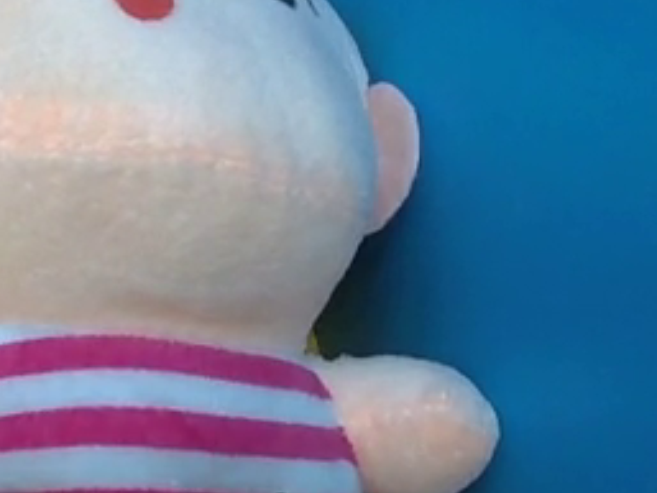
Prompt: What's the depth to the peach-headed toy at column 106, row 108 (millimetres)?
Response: approximately 144 millimetres

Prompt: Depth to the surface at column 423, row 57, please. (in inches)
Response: approximately 7.9 inches

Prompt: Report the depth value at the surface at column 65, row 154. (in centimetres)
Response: approximately 14.2 centimetres

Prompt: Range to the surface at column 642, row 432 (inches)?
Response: approximately 5.9 inches

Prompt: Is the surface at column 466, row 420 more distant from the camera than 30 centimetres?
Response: no

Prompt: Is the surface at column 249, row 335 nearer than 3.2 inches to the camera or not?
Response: no

